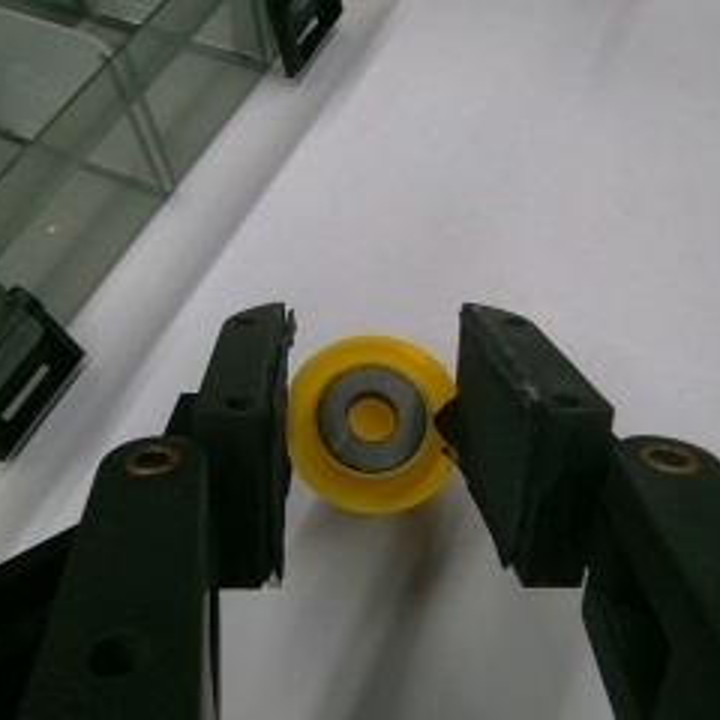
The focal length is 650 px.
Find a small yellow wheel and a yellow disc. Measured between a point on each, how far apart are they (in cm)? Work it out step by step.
Small yellow wheel: at (370, 388), depth ≈ 9.6 cm
Yellow disc: at (388, 490), depth ≈ 9.2 cm
Difference across the image ≈ 1.4 cm
Depth difference = 9.6 - 9.2 = 0.4 cm
Total distance = √(difference across the image² + depth difference²) = √(1.4² + 0.4²) = 1.5 cm
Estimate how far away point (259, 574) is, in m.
0.080
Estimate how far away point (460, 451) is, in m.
0.098
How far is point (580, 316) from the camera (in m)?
0.136
